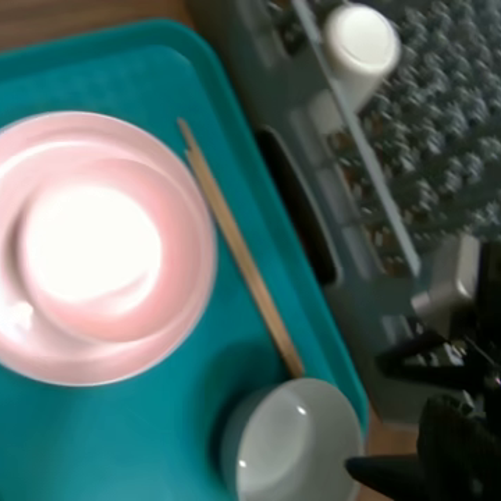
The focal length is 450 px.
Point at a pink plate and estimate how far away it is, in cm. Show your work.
Position in the image: (70, 162)
Edges: (75, 113), (75, 384)
Apparent size = 384 − 113 = 271 px
True size ≈ 18.3 cm
Depth = focal length × true size / apparent size = 450 × 18.3 / 271 = 30.4 cm
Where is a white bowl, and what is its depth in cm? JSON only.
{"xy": [292, 436], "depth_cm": 38.7}
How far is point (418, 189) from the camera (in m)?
0.46
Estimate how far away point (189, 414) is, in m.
0.35
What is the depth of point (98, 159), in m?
0.29
